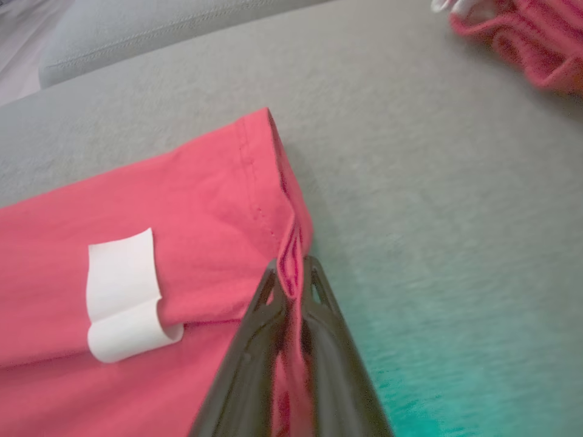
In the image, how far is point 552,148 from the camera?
13.4 centimetres

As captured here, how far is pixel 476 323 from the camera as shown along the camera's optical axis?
0.322 ft

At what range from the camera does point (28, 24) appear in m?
2.025

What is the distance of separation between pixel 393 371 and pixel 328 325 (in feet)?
0.134

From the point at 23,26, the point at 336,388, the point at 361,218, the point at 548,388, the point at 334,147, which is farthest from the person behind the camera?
the point at 23,26

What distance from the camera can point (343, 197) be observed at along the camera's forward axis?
0.440 feet

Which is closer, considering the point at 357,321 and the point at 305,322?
the point at 305,322

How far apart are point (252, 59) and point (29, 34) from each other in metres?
2.544

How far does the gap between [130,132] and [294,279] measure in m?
0.158

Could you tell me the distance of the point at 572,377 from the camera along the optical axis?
0.281 ft

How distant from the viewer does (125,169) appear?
15.7 centimetres

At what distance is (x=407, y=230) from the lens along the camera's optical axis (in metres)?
0.120

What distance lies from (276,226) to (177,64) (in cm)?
20.2

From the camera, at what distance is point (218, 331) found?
10.4cm

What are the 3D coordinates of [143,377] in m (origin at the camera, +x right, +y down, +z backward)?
(-0.052, 0.056, -0.099)

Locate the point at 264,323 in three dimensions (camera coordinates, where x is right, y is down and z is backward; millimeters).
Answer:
(-7, 27, -74)

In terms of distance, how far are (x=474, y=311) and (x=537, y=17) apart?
0.139 m

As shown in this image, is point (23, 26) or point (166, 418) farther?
point (23, 26)

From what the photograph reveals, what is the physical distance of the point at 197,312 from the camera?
103mm

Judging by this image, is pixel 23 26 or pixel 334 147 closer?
pixel 334 147

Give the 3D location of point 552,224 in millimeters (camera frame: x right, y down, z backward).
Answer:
(101, 2, -114)

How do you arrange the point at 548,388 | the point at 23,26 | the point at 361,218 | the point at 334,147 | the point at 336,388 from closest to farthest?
the point at 336,388 → the point at 548,388 → the point at 361,218 → the point at 334,147 → the point at 23,26

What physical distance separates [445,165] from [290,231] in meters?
0.082
